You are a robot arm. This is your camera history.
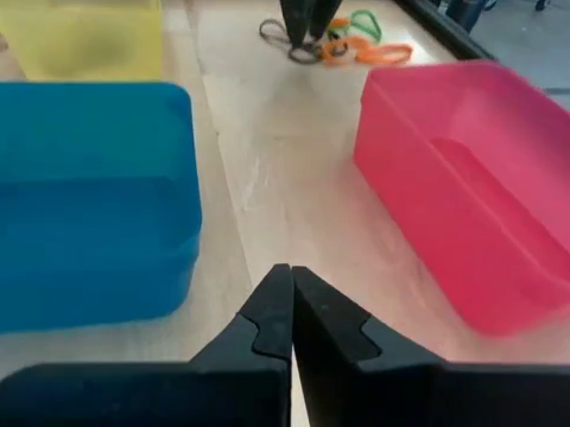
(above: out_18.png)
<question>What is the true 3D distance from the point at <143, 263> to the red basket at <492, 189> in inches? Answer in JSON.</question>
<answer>{"value_in": 10.9}</answer>
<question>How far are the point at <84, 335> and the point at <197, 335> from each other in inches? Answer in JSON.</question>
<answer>{"value_in": 2.2}</answer>
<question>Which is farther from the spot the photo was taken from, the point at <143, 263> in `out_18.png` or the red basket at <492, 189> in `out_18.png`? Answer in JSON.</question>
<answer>{"value": "red basket at <492, 189> in `out_18.png`"}</answer>
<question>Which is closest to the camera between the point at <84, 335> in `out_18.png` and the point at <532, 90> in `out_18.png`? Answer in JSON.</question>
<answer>{"value": "point at <84, 335> in `out_18.png`"}</answer>
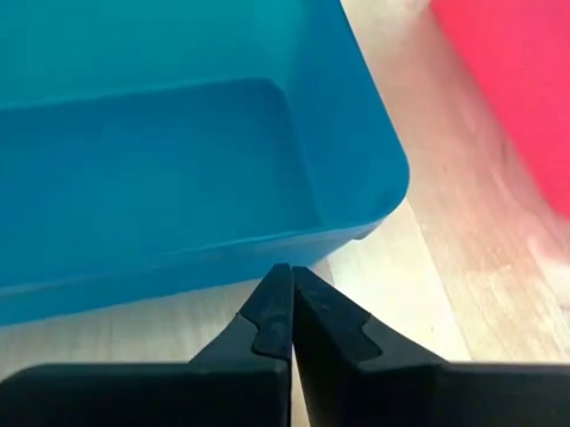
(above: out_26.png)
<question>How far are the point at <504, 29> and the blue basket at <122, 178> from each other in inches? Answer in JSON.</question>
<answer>{"value_in": 7.7}</answer>
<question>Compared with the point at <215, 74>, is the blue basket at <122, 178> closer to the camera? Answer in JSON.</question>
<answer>{"value": true}</answer>
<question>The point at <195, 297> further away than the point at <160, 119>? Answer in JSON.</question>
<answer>{"value": false}</answer>
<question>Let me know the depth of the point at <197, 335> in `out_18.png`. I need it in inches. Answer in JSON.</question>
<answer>{"value_in": 7.7}</answer>
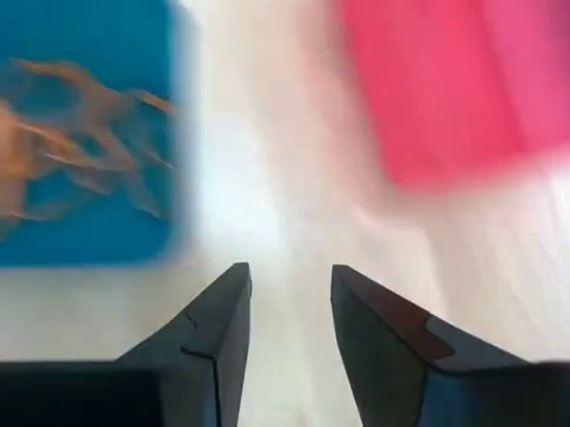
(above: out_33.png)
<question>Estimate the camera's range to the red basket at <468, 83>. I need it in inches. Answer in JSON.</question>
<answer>{"value_in": 10.9}</answer>
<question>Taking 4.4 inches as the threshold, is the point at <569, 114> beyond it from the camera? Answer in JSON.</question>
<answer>{"value": true}</answer>
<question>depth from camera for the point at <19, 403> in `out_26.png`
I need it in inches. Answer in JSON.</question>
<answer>{"value_in": 1.3}</answer>
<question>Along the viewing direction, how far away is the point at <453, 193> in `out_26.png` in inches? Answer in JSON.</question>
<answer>{"value_in": 7.7}</answer>
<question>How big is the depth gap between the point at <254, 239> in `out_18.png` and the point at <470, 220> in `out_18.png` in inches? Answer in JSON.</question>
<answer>{"value_in": 1.6}</answer>
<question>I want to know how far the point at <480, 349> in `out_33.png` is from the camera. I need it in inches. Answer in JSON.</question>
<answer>{"value_in": 2.6}</answer>
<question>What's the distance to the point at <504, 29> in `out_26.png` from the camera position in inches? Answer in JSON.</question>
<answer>{"value_in": 7.6}</answer>
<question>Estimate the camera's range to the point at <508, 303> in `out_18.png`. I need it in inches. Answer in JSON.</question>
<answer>{"value_in": 7.8}</answer>
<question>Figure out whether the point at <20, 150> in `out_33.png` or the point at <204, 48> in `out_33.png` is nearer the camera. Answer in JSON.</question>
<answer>{"value": "point at <20, 150> in `out_33.png`"}</answer>
